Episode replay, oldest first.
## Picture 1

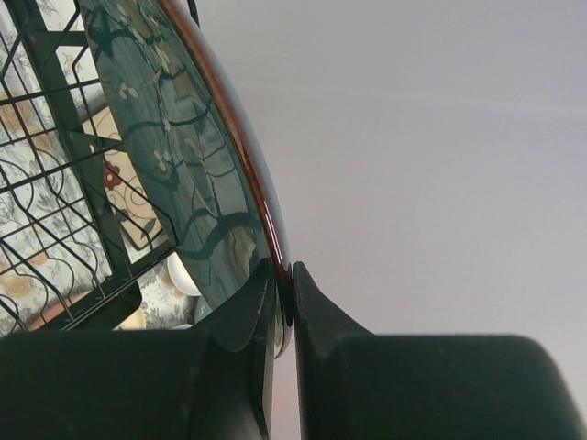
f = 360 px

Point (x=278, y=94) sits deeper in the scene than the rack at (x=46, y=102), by 145 millimeters.
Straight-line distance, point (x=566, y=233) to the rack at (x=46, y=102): 646 millimeters.
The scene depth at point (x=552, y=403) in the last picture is 29 millimeters.
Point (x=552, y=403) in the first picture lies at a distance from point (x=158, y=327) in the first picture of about 694 millimeters.
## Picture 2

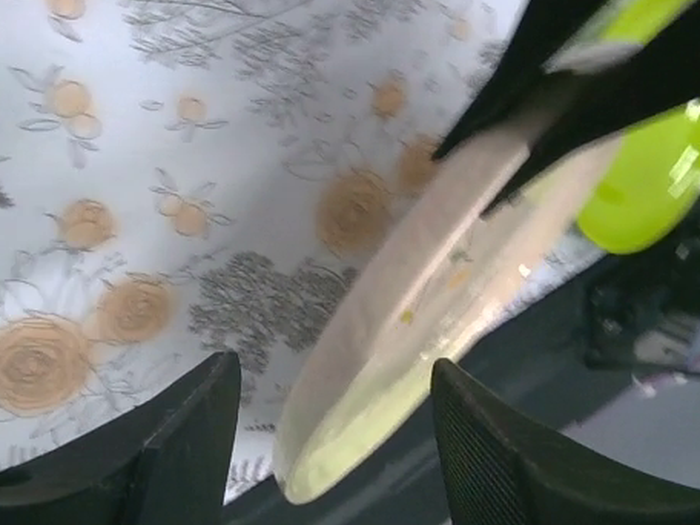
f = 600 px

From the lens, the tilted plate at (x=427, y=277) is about 144 millimeters away.
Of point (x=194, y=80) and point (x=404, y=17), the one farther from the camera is point (x=404, y=17).
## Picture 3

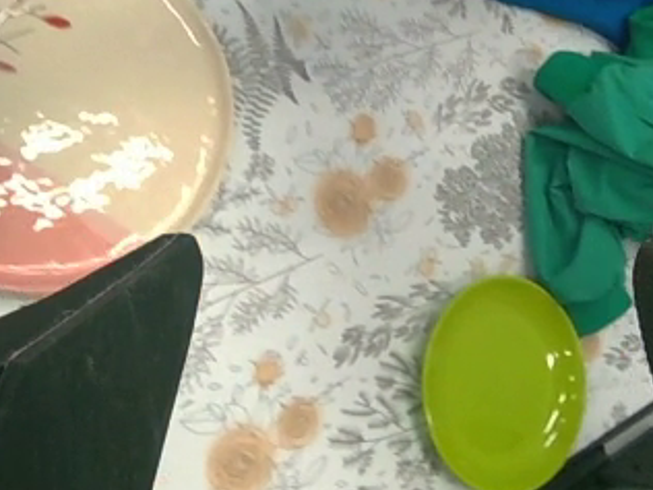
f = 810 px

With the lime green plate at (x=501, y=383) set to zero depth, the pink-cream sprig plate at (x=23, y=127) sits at -137 millimeters.
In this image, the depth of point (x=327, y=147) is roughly 544 millimeters.
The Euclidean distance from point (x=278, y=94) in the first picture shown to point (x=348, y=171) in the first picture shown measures 161 millimeters.
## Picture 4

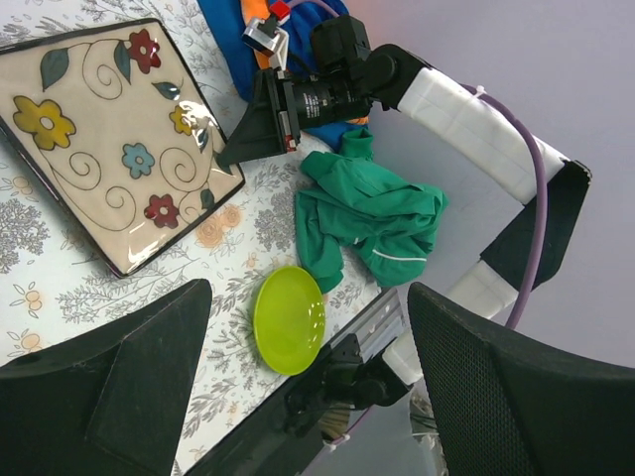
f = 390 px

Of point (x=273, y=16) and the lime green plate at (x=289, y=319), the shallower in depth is point (x=273, y=16).
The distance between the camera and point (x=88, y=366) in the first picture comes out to 31 millimeters.
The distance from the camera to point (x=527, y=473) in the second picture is 75 millimeters.
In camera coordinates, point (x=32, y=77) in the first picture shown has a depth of 382 millimeters.
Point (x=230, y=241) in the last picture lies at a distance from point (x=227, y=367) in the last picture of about 155 millimeters.
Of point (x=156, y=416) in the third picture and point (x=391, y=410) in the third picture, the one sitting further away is point (x=391, y=410) in the third picture.
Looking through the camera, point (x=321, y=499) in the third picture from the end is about 325 millimeters away.
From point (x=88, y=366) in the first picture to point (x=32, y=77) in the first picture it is 465 millimeters.
